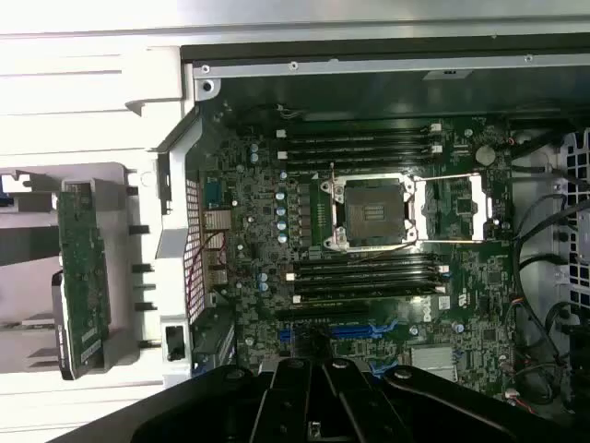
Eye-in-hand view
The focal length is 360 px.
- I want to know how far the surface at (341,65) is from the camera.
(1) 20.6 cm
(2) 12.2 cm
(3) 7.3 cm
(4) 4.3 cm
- (1)
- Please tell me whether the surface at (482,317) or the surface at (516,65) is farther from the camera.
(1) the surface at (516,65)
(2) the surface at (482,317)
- (2)
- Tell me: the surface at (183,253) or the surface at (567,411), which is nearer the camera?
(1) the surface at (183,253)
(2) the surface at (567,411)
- (1)
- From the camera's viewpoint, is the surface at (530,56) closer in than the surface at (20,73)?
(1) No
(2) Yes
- (2)
